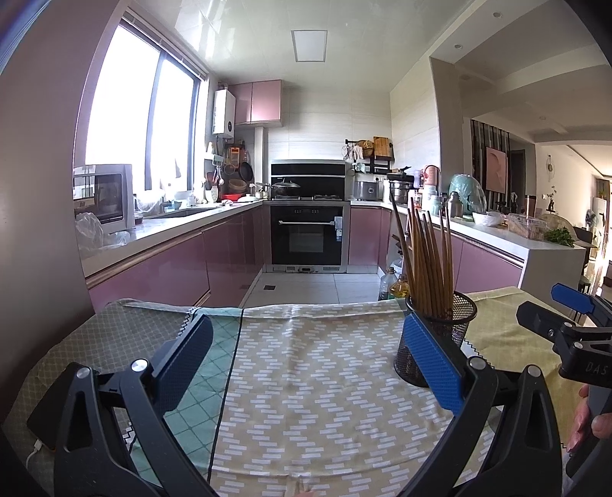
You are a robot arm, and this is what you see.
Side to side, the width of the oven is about 0.81 metres.
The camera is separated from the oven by 2.48 metres.
